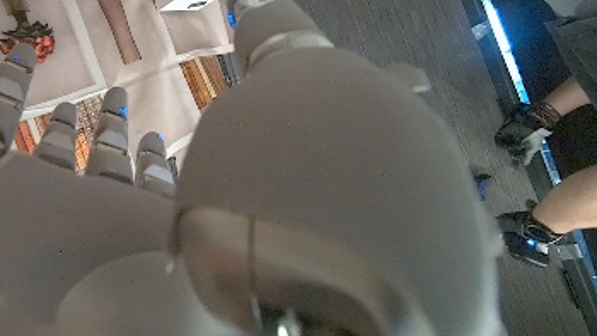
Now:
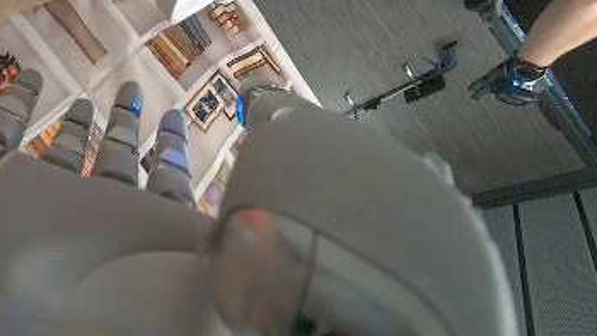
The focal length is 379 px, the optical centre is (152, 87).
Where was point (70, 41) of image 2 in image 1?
[109, 35]
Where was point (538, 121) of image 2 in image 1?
[556, 289]
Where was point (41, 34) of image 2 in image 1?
[84, 18]
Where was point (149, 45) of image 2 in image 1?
[182, 66]
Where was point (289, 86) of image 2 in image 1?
hidden
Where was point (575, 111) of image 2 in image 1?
out of view
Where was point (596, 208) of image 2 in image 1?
out of view
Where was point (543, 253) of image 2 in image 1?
out of view
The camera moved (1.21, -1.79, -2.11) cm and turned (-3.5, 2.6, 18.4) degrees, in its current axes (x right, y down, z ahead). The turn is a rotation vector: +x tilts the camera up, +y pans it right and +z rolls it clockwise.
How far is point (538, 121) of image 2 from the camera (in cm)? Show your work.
Match in image 1: (556, 289)
Lens distortion: small, but non-square pixels can throw off triangulation
Estimated depth ≈ 144.7 cm
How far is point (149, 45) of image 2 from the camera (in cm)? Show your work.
Match in image 1: (182, 66)
Lens distortion: small
With the camera's turn undone = (182, 66) rotated by (3.5, -2.6, -18.4) degrees = (153, 37)
Parallax in y = 37 - 45 = -8 px, too small to triangulate
Estimated depth ≈ 86.3 cm
